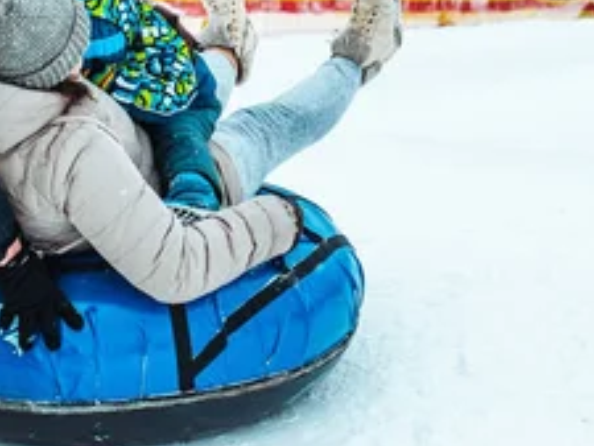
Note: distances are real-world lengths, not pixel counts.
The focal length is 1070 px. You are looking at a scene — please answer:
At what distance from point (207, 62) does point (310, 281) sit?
1.52 meters

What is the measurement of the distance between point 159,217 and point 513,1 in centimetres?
1697

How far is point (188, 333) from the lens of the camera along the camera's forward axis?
2.51 m

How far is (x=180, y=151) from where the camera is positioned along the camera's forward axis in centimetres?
311

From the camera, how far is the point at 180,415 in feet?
8.38

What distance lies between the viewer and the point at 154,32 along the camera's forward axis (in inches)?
137

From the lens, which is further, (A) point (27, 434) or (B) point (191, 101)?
(B) point (191, 101)

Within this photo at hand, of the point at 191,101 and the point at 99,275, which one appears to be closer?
the point at 99,275

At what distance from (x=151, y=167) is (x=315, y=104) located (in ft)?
3.06

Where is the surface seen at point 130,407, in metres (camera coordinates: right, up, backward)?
(-0.39, -0.43, -2.50)

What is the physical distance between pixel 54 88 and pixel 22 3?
219 mm

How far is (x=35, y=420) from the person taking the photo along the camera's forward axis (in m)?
2.51

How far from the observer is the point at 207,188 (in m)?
2.97

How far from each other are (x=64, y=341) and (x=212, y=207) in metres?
0.64

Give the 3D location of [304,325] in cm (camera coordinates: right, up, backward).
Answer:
(2, -25, -267)

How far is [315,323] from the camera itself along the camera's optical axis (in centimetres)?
269

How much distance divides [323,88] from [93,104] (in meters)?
1.47

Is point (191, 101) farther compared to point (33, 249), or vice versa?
point (191, 101)

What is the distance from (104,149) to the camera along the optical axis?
2.35 metres

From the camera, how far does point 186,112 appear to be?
3410mm

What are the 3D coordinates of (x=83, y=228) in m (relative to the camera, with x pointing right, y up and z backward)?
(-0.48, -0.01, -2.38)
